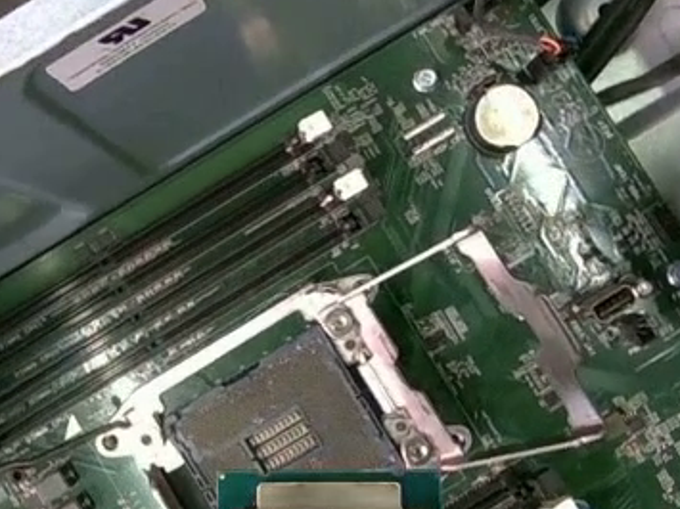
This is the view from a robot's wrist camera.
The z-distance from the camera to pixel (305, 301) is 0.239 meters.
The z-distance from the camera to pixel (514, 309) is 0.239 meters.
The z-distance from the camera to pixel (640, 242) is 0.248 meters.
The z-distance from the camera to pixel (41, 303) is 0.236 meters.
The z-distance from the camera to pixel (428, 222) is 0.244 meters.
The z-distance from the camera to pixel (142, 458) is 0.236 meters.
